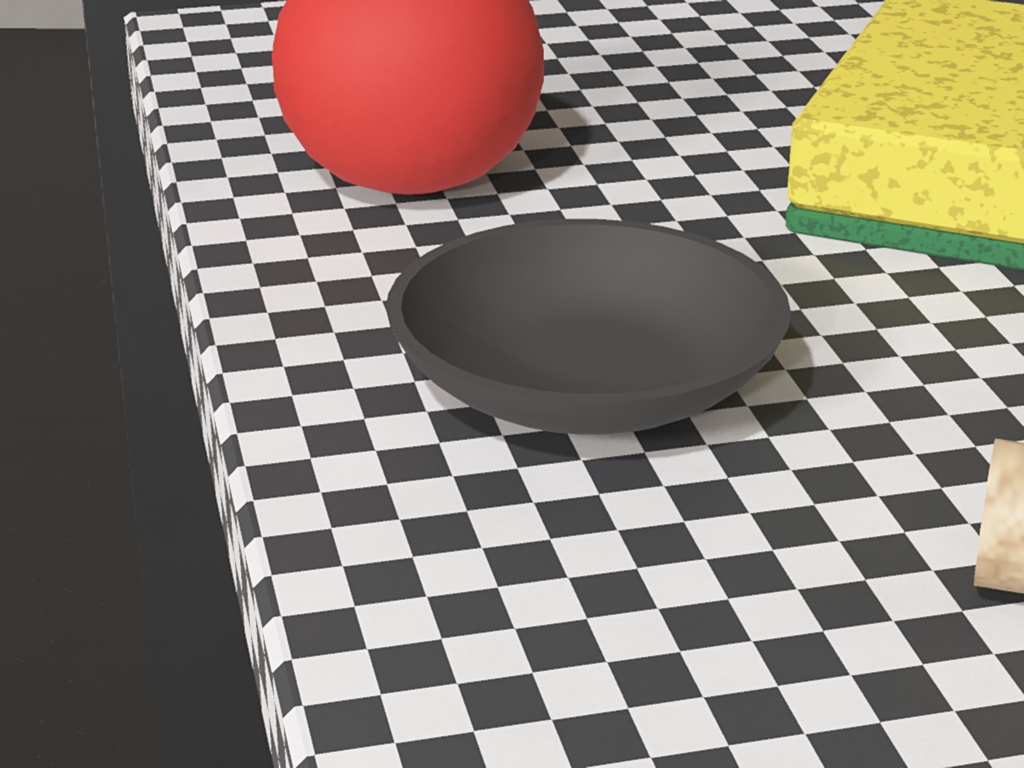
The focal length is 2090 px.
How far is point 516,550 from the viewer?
36.4 cm

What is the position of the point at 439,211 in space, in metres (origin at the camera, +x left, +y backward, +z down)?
(0.017, -0.488, -0.040)

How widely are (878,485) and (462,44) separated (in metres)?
0.14

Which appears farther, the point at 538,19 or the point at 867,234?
the point at 538,19

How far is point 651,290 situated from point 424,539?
0.09m

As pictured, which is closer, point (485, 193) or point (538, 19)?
point (485, 193)

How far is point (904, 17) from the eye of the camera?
0.53 metres

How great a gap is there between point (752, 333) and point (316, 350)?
8.9cm

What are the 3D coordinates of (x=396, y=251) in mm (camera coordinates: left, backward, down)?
(26, -470, -30)

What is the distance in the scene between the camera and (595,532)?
0.37 metres

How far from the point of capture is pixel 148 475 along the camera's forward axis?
2.448ft

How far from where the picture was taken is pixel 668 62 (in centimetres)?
57.5

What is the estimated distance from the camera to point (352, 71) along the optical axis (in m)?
0.46

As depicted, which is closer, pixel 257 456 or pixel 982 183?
pixel 257 456

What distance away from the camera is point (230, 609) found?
781 mm

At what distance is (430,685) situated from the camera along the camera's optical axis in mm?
330
